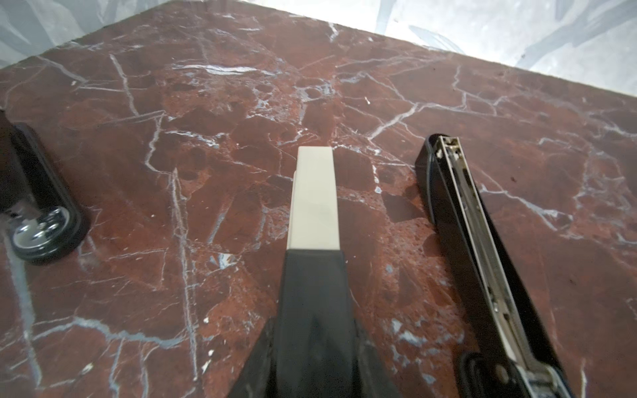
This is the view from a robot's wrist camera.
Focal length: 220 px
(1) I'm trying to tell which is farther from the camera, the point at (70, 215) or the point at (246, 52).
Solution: point at (246, 52)
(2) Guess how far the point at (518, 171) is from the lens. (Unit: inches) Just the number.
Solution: 7.5
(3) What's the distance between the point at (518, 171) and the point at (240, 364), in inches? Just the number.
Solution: 9.8
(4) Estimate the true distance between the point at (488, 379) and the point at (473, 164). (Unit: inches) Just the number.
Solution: 6.0
